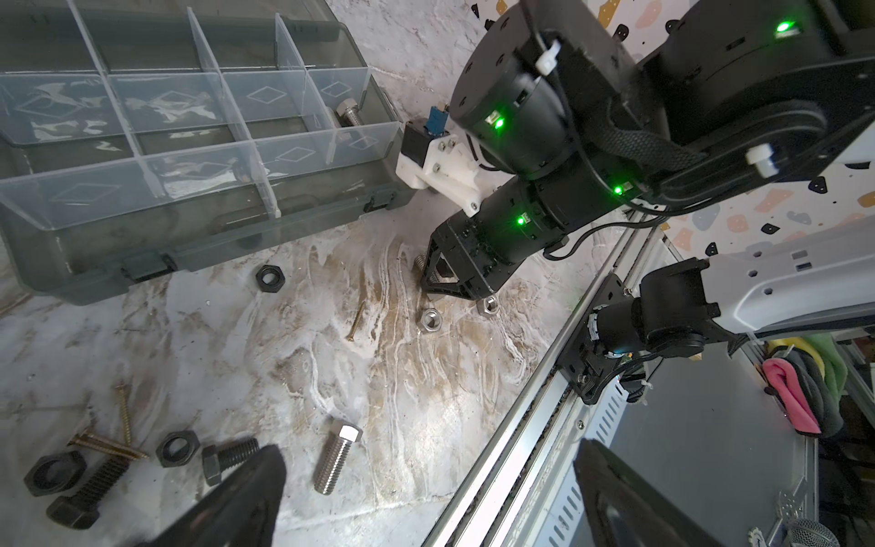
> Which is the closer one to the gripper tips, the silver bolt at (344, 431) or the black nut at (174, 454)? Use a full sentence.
The hand is nearer to either the silver bolt at (344, 431) or the black nut at (174, 454), and that one is the silver bolt.
